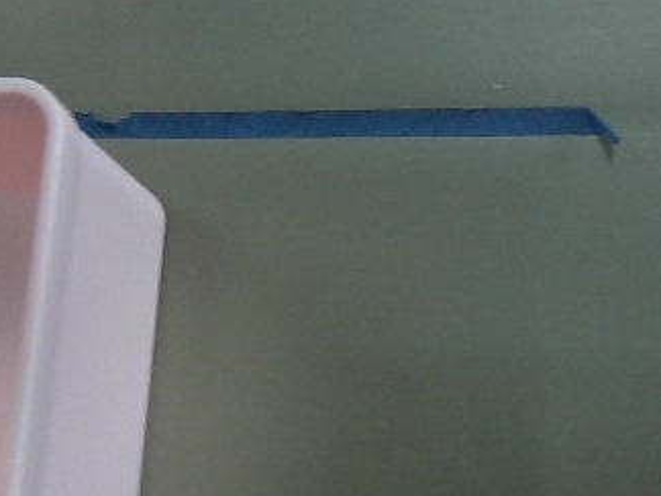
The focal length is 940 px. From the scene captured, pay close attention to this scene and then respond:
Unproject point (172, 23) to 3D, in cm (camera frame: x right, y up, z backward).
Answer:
(-5.9, 8.4, -36.1)

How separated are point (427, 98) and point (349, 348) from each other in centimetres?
9.3

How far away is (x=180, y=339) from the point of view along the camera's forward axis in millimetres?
342

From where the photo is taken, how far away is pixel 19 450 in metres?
0.242

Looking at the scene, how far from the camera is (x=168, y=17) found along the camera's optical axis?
362 millimetres

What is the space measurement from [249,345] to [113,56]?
123 mm

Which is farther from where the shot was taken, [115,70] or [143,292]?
[115,70]

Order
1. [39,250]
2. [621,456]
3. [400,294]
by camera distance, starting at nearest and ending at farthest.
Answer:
[39,250] → [621,456] → [400,294]

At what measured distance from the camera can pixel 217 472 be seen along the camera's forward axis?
1.092 feet

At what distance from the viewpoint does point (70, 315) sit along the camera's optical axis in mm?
265

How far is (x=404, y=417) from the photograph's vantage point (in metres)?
0.324

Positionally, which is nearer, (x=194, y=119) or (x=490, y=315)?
(x=490, y=315)

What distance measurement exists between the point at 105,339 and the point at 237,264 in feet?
0.211

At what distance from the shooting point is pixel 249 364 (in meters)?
0.336

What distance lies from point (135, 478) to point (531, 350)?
5.68 inches

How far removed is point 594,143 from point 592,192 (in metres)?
0.017

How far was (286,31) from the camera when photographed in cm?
35.2

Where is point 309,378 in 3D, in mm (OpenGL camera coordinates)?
(-7, -46, -332)

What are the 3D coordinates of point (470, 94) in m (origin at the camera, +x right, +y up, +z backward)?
(0.050, 0.055, -0.336)

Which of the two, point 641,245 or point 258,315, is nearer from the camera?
point 641,245

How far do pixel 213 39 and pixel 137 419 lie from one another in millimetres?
142

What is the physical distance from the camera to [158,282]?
1.127 ft

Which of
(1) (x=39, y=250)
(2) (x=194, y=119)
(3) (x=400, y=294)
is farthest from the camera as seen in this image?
(2) (x=194, y=119)
